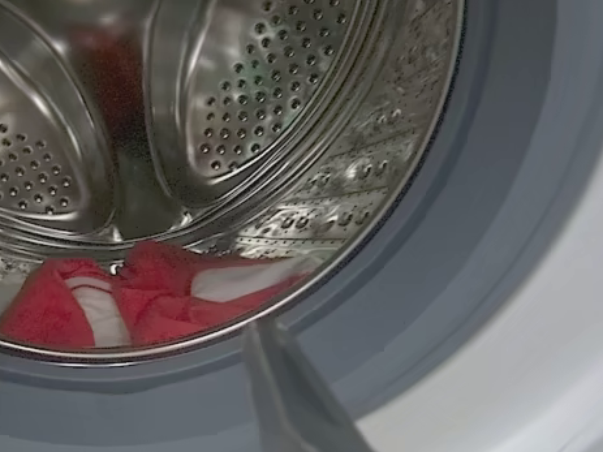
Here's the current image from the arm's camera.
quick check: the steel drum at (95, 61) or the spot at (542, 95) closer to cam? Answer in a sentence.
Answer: Between the steel drum at (95, 61) and the spot at (542, 95), the one closer to the camera is the spot at (542, 95).
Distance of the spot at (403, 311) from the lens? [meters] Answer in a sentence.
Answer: Relative to the camera, the spot at (403, 311) sits at a depth of 0.293 m.
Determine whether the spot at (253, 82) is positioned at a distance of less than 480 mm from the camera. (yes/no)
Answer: No.
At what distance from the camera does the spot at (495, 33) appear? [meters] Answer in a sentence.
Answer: The range from the camera to the spot at (495, 33) is 0.265 m.
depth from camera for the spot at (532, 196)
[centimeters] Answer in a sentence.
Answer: The spot at (532, 196) appears at a camera distance of 26.4 cm.
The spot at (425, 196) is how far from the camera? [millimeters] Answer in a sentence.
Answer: In this image, the depth of the spot at (425, 196) is roughly 309 mm.
